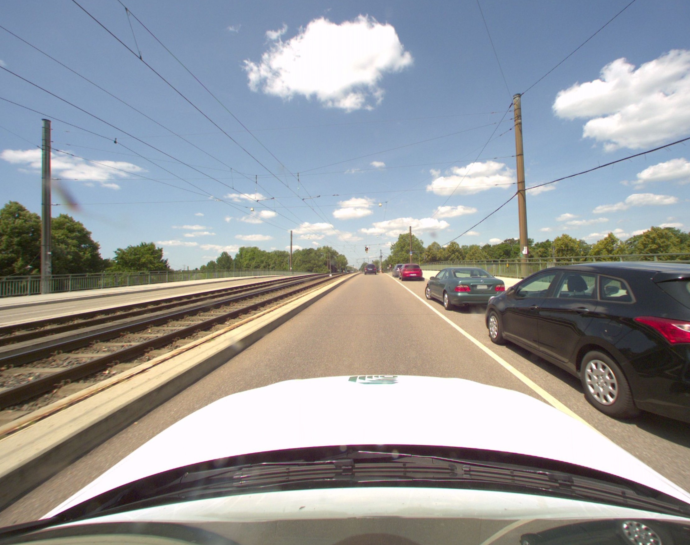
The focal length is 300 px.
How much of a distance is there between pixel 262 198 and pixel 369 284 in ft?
29.8

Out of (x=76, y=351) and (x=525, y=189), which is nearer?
(x=76, y=351)

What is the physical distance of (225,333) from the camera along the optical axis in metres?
6.05

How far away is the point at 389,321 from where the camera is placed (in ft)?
25.7

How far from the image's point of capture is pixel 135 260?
57169 millimetres

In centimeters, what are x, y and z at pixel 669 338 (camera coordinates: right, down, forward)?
(273, 55, 234)

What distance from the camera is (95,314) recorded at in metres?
9.62

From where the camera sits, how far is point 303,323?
7.87 metres

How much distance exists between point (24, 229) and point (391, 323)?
53.5 meters

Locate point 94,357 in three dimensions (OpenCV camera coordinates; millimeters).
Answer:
(-3934, 1310, 5170)

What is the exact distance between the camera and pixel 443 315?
8.37 m

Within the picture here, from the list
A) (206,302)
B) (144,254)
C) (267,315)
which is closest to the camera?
(267,315)

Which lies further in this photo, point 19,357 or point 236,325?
point 236,325

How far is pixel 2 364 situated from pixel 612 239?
98.5 m

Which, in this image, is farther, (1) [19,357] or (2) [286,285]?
(2) [286,285]

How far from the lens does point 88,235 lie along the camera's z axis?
207 feet

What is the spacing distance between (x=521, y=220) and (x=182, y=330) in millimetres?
18633

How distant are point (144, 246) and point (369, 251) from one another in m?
47.3

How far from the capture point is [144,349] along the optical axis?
203 inches

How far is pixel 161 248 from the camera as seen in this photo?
60.9 m

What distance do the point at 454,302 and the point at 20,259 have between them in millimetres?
53456

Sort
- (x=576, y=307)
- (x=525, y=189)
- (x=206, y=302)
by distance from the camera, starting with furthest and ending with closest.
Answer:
(x=525, y=189), (x=206, y=302), (x=576, y=307)

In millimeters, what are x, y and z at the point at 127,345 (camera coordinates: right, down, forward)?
(-3819, 1268, 5733)
